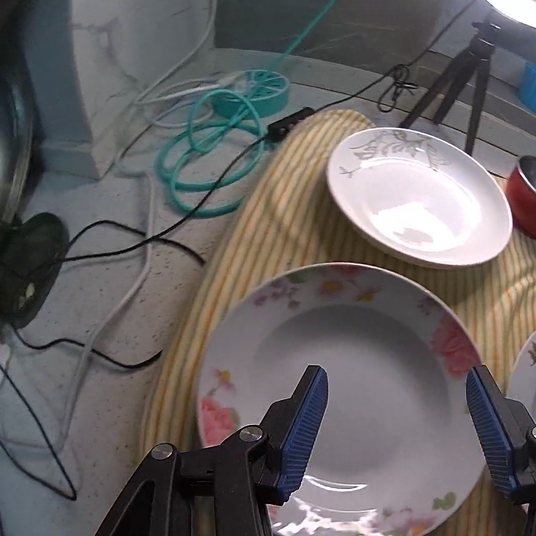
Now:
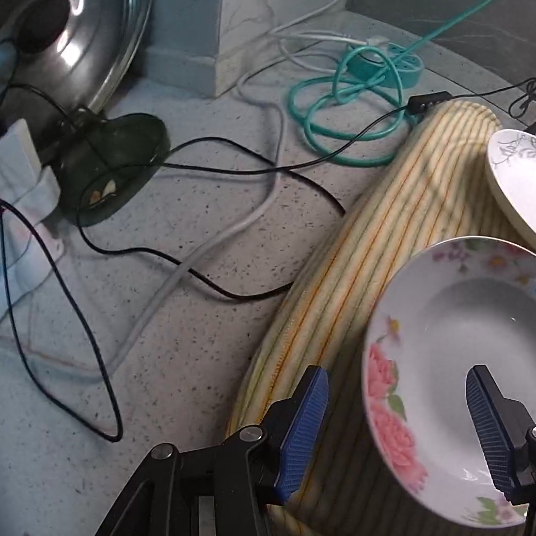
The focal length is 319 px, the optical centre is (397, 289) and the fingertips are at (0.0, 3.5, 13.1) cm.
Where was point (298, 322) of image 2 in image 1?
[164, 384]
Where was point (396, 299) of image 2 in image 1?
[221, 352]
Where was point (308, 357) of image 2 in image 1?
[176, 412]
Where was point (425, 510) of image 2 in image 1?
out of view
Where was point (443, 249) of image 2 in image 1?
[264, 292]
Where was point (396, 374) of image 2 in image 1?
[236, 419]
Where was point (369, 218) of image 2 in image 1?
[214, 271]
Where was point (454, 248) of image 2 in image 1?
[276, 287]
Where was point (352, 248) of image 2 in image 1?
[200, 305]
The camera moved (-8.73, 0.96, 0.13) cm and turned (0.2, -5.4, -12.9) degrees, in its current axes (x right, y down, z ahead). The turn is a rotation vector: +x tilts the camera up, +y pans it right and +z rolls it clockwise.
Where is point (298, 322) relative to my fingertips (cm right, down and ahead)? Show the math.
Match in image 1: (164, 384)
Lens distortion: too large to triangulate
Depth by eye ≈ 16.7 cm
Right of the camera ≈ -5.4 cm
Down from the camera ≈ 1.8 cm
From the fingertips = (right, down, depth) − fingertips = (-5.4, 1.8, 16.7) − (0.0, 3.5, 13.1) = (-5.4, -1.7, 3.6) cm
Between the fingers? no
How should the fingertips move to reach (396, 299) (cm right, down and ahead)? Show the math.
Match in image 1: (221, 352)
Lens distortion: too large to triangulate
Depth by eye ≈ 16.1 cm
Right of the camera = (x − centre x) × depth ÷ focal length = (396 − 397) × 16.1 ÷ 319 = -0.1 cm
Down from the camera = (y − centre y) × depth ÷ focal length = (299 − 289) × 16.1 ÷ 319 = 0.5 cm
From the fingertips = (right, down, depth) − fingertips = (-0.1, 0.5, 16.1) − (0.0, 3.5, 13.1) = (-0.1, -3.0, 3.0) cm
Between the fingers? no
